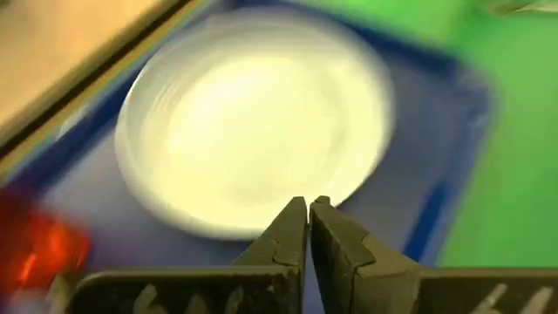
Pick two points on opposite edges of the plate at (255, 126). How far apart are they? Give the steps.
Actual size ≈ 30.2 cm
Opposite edges: (121, 171), (384, 67)
Size in pixels = √((384 - 121)² + (171 - 67)²) = 283 px
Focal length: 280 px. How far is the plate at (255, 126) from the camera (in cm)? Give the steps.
Depth = focal length × actual size / size in pixels = 280 × 30.2 / 283 = 29.9 cm
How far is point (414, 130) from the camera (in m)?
0.282
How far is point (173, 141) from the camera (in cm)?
27.6
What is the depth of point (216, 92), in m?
0.306
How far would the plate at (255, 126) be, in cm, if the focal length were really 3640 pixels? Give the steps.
Depth = focal length × actual size / size in pixels = 3640 × 30.2 / 283 = 388.4 cm
